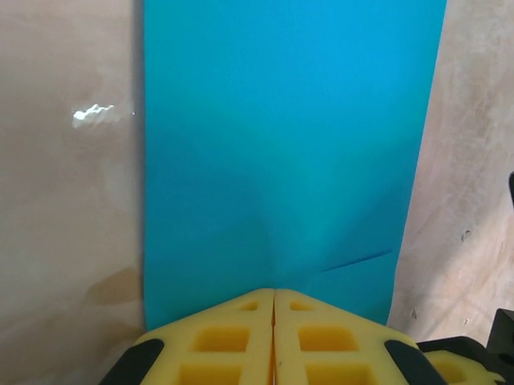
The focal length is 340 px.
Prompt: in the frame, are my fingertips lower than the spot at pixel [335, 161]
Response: yes

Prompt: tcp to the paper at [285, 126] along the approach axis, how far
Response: 1.0 cm

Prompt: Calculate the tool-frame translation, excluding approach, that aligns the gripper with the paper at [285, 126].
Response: 0.3 cm to the right, 4.8 cm up

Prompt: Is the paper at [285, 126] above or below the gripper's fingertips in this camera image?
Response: above

